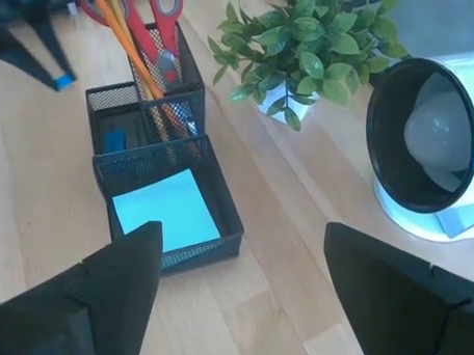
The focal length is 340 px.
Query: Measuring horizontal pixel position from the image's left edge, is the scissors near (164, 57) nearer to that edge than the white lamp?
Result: yes
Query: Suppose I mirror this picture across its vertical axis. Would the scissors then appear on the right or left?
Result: right
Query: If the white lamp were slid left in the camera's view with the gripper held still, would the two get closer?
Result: yes
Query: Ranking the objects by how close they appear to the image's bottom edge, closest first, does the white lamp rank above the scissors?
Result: yes
